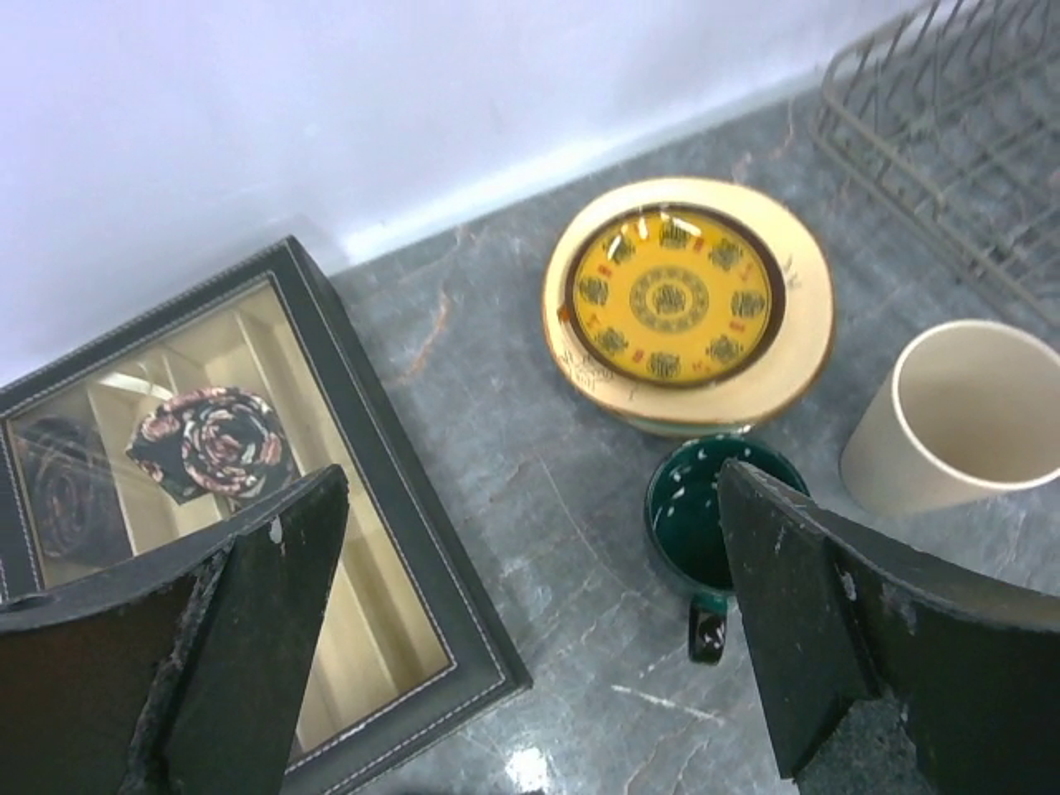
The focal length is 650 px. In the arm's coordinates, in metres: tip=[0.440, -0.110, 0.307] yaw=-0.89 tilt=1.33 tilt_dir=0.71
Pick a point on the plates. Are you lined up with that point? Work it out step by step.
Plates: at (688, 305)
Where the gripper would land, going straight down: (596, 626)
Error right in the picture: about 0.076 m
Error up in the picture: about 0.211 m
Picture right, in the arm's axes = (cos(yaw), sin(yaw)) = (cos(-0.89), sin(-0.89)) = (0.629, -0.777)
Picture up, in the arm's axes = (-sin(yaw), cos(yaw)) = (0.777, 0.629)
Move = error right * picture right + error up * picture up = 0.076 * (0.629, -0.777) + 0.211 * (0.777, 0.629) = (0.212, 0.074) m
Goal = tip + move = (0.440, -0.110) + (0.212, 0.074) = (0.652, -0.036) m
Length of the move = sqrt(0.212^2 + 0.074^2) = 0.225 m
Lined up (within 0.02 m)? 0.225 >= 0.02, so no
